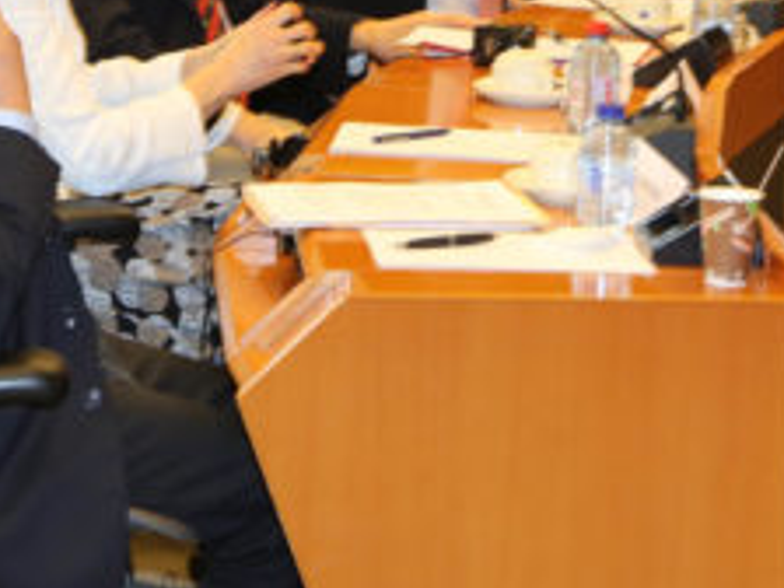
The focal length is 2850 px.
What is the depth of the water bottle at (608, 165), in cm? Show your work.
Edge pixels: (604, 102), (604, 226)
Actual size ~ 13.8 cm
Size in the image = 226 - 102 = 124 px
Distance = focal length * actual size / size in the image = 2850 * 13.8 / 124 = 317.2 cm
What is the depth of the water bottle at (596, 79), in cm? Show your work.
Edge pixels: (590, 26), (594, 122)
Actual size ~ 12.4 cm
Size in the image = sqrt((594 - 590)**2 + (122 - 26)**2) = 96 px
Distance = focal length * actual size / size in the image = 2850 * 12.4 / 96 = 368.1 cm
